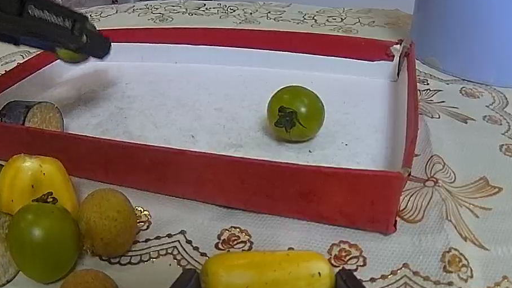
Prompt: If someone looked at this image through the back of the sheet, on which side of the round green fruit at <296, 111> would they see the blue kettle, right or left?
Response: Left.

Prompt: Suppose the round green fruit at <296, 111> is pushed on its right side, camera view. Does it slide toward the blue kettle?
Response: No.

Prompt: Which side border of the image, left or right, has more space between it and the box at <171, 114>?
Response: Right.

